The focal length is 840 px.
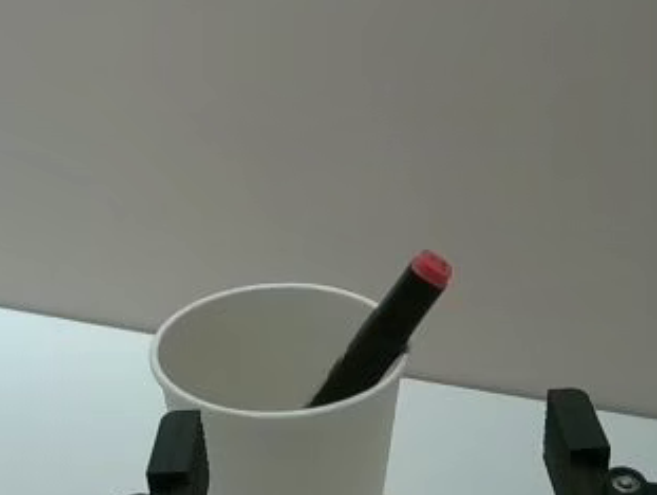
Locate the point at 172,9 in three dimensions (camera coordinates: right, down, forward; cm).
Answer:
(-7.9, -12.0, 41.4)

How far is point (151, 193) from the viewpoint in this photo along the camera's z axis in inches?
18.38

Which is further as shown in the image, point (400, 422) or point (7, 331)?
point (7, 331)

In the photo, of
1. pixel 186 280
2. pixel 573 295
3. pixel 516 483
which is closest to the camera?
pixel 516 483

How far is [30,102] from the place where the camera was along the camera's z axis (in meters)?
0.467

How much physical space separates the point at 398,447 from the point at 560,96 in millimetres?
182

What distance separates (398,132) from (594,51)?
0.100m

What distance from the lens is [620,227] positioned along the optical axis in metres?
0.388

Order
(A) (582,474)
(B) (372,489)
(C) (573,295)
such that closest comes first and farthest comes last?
(A) (582,474) < (B) (372,489) < (C) (573,295)

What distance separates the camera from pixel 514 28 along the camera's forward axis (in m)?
0.364

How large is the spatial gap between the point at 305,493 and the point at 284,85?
21.7 centimetres

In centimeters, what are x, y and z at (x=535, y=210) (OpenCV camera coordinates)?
(10.0, -1.8, 39.8)

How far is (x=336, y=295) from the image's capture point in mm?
306

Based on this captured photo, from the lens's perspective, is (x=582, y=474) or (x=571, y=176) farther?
(x=571, y=176)

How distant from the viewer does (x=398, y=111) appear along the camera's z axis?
0.398 metres

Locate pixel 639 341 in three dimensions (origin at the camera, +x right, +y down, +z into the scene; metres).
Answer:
(0.153, 0.046, 0.409)

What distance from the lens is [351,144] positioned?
414 mm

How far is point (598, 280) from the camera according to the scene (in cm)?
40.2

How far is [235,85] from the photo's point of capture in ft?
1.381

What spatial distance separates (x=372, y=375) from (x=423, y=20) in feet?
0.588

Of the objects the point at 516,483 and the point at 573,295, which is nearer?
the point at 516,483

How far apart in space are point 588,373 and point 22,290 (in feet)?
1.120

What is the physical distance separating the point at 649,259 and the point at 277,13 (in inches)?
8.38
